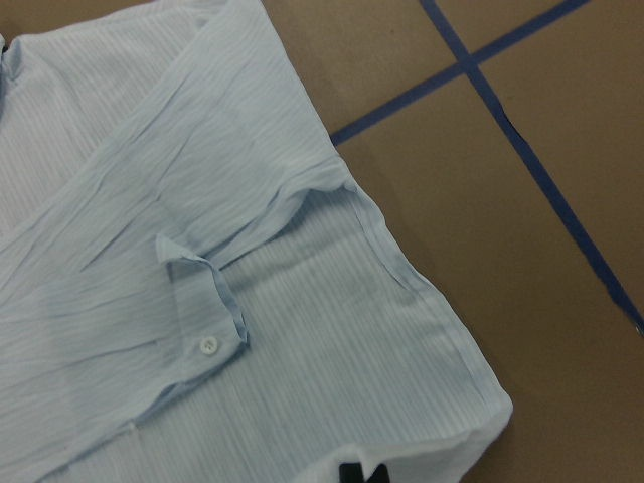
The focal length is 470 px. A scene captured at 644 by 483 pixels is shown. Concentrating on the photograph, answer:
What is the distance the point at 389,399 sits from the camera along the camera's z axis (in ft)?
1.010

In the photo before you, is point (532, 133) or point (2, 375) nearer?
point (532, 133)

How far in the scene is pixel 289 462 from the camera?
314 millimetres

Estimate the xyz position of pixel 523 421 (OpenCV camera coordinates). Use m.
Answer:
(0.130, 0.118, 0.301)

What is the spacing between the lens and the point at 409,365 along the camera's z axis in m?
0.312

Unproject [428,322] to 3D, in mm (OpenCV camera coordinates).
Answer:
(71, 56, 316)

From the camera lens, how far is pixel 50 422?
344 millimetres

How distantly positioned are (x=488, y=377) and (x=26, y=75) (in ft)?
1.430

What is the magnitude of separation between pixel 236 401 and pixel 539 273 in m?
0.226

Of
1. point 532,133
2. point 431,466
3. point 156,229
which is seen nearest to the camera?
point 431,466

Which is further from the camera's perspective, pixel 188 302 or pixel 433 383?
pixel 188 302

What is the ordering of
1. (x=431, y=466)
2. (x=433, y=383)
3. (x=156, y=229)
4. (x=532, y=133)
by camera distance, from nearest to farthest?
(x=431, y=466) < (x=433, y=383) < (x=532, y=133) < (x=156, y=229)

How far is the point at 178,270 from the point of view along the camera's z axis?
34.3 centimetres

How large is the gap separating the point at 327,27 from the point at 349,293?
20.5 centimetres

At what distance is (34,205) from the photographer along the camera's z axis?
14.63 inches

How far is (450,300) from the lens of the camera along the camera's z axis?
31.8 cm

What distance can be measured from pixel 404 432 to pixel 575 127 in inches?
9.42

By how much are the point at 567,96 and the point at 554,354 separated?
18.0 centimetres

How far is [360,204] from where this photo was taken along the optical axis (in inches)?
12.92

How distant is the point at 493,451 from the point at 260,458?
15.5 centimetres

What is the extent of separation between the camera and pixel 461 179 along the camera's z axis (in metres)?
0.330

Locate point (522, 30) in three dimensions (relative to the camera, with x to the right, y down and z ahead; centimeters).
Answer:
(14.6, -15.3, 34.0)
